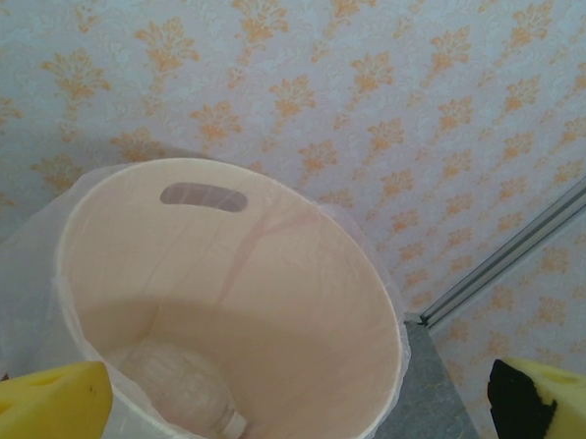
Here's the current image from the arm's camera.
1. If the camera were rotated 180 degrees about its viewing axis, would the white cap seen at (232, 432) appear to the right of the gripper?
yes
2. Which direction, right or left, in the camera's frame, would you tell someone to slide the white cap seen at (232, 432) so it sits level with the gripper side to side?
right
